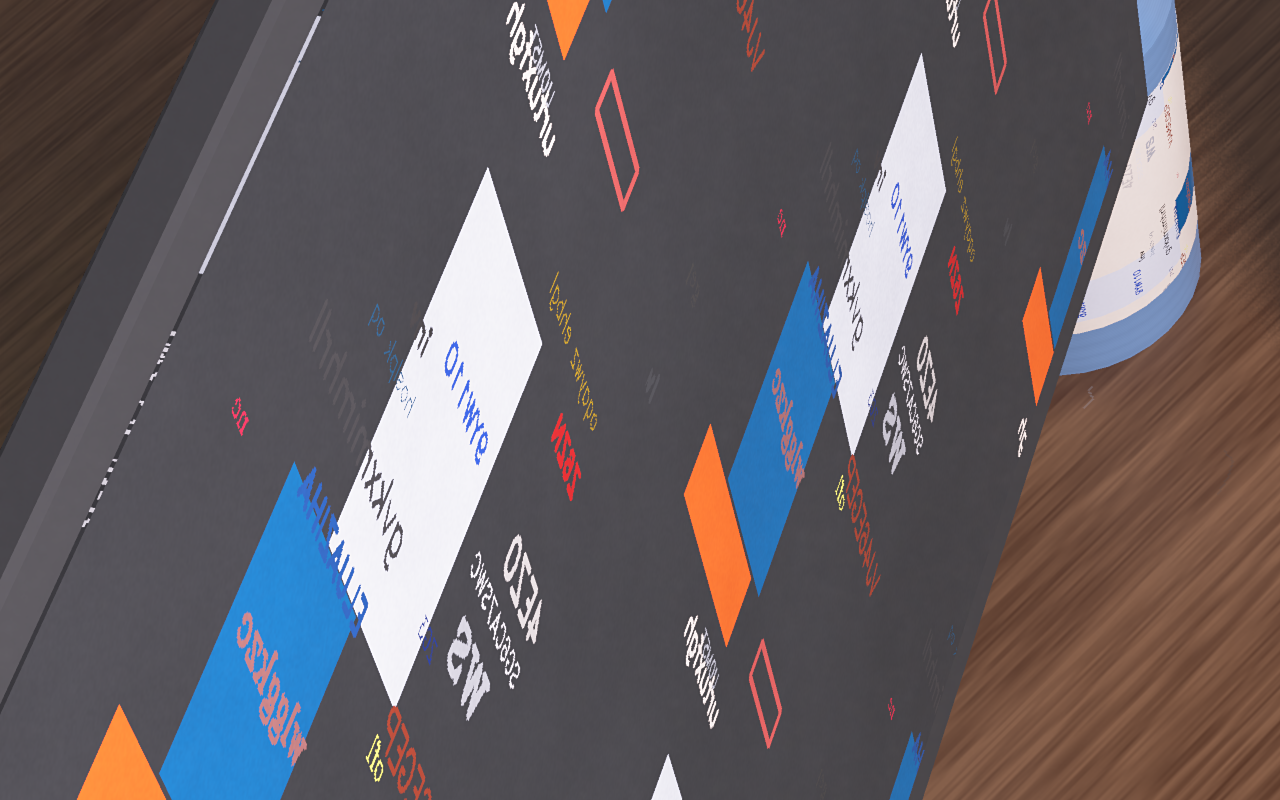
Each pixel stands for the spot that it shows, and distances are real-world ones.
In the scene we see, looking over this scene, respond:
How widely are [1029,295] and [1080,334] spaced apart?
0.515 feet

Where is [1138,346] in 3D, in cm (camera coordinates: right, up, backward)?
(11.3, 1.2, -99.2)

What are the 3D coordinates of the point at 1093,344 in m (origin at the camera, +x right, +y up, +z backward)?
(0.102, 0.013, -0.985)

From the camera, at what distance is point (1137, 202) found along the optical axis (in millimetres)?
954

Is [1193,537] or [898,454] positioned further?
[1193,537]

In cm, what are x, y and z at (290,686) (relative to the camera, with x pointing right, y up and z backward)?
(-4.1, -3.3, -50.8)

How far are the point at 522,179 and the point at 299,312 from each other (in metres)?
0.07

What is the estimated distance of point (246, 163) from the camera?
1.556 feet

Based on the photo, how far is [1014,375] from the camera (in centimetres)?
82.5

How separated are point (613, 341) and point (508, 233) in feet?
0.16

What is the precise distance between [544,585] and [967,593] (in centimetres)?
24.1

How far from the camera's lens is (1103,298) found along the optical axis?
38.30 inches

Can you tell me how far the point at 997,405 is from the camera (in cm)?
81.6

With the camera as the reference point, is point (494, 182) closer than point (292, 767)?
No

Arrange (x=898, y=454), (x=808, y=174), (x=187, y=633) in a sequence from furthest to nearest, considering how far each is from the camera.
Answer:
(x=898, y=454) → (x=808, y=174) → (x=187, y=633)

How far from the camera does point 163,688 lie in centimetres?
47.4

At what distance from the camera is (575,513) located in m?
0.59

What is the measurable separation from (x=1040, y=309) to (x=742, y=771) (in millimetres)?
174

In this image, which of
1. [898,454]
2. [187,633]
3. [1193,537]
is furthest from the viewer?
[1193,537]

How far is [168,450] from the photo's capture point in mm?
466

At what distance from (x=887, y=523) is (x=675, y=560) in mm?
118

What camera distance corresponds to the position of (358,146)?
1.648ft

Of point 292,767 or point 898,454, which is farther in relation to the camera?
point 898,454
